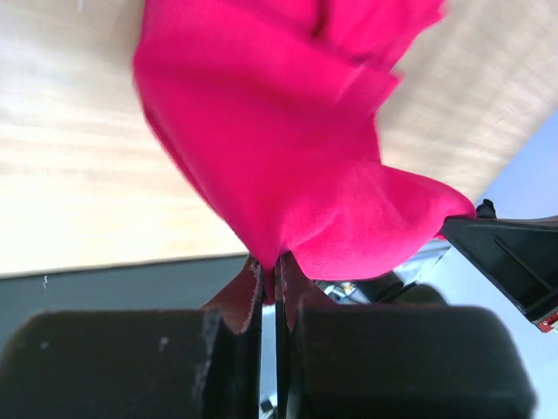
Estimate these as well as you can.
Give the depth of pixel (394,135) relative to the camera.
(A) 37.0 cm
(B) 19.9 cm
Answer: (A)
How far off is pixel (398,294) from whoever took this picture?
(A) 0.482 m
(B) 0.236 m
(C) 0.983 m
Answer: (A)
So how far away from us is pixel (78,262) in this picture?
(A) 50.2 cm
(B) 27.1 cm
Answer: (B)
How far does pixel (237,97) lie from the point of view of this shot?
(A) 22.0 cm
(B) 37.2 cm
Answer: (A)
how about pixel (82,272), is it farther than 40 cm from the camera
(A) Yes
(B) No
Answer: (B)
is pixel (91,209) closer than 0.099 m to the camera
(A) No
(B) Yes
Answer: (A)
